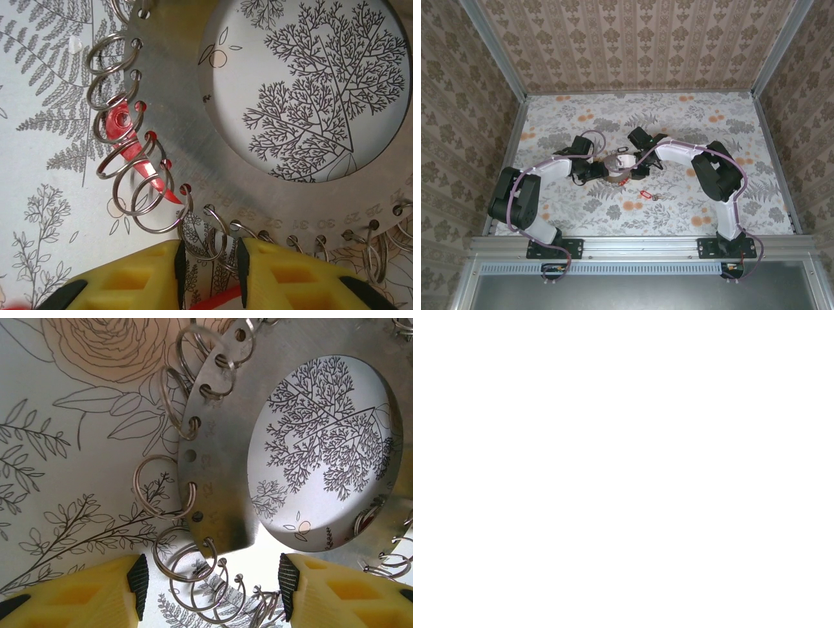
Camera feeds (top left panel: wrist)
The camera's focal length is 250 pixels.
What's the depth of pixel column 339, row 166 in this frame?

10.5 cm

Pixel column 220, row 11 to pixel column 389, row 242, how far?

12.0 cm

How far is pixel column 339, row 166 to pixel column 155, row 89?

8.2 cm

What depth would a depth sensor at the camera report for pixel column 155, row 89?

10.2 cm

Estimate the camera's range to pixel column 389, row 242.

10.6 cm

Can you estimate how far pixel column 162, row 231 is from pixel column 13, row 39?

9.8 cm

